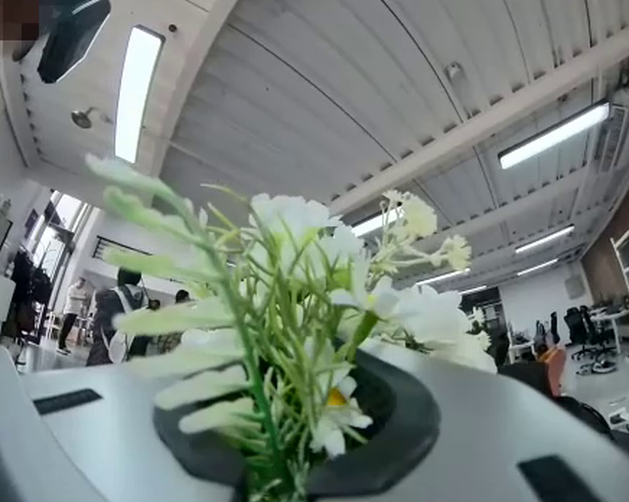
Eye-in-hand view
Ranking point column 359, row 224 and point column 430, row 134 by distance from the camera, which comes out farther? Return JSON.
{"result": "point column 359, row 224"}
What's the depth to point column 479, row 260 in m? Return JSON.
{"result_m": 4.42}
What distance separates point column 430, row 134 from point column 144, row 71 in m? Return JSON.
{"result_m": 2.28}
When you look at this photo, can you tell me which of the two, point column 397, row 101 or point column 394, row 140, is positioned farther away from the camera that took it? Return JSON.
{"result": "point column 394, row 140"}
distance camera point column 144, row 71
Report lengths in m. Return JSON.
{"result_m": 0.82}
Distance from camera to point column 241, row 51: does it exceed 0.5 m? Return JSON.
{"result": true}
